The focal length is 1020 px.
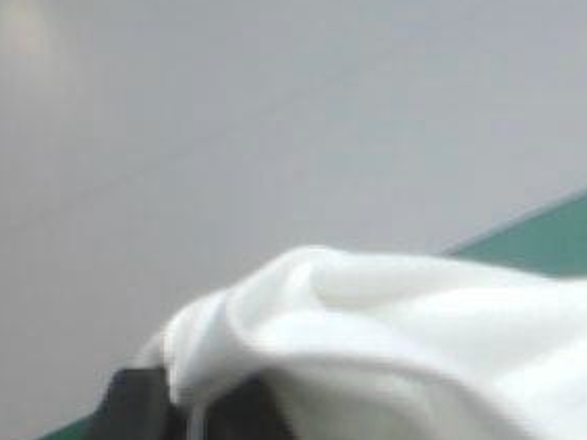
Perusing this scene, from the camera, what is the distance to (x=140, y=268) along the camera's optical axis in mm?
2395

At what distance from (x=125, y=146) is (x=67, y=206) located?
24.9 centimetres

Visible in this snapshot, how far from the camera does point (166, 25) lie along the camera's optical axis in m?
3.376

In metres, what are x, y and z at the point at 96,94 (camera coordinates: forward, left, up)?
(3.201, 0.625, 0.400)

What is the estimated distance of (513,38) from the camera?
2.497 metres

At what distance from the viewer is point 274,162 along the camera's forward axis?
249.8 centimetres

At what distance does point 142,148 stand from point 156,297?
2.163ft

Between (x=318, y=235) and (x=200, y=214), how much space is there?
374 millimetres

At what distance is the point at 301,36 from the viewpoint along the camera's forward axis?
115.97 inches

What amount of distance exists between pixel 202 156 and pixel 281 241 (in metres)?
0.504

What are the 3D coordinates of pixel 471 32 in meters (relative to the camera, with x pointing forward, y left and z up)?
(2.589, -0.439, 0.468)

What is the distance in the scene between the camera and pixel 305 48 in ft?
9.413

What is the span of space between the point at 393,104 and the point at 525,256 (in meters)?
1.703

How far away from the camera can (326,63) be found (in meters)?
2.761

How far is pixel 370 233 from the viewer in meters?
2.151

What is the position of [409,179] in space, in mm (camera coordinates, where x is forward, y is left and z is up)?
(2237, -247, 88)

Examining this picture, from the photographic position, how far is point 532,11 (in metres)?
2.550
